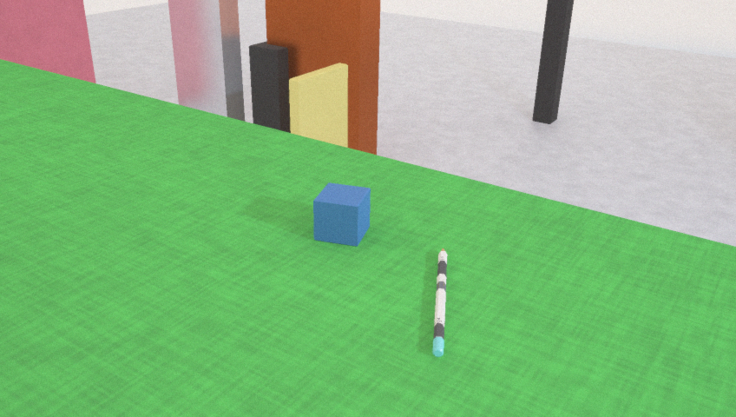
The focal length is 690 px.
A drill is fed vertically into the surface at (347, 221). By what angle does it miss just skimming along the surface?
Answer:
Approx. 0 deg.
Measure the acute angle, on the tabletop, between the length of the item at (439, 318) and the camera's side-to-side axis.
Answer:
Approx. 83 deg.
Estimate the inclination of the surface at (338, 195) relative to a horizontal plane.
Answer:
Approx. 0 deg.
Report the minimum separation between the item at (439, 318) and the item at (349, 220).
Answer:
Approx. 0.072 metres.
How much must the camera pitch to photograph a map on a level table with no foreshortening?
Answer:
Approx. 65 deg.
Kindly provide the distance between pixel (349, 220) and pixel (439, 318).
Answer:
Approx. 0.139 metres.
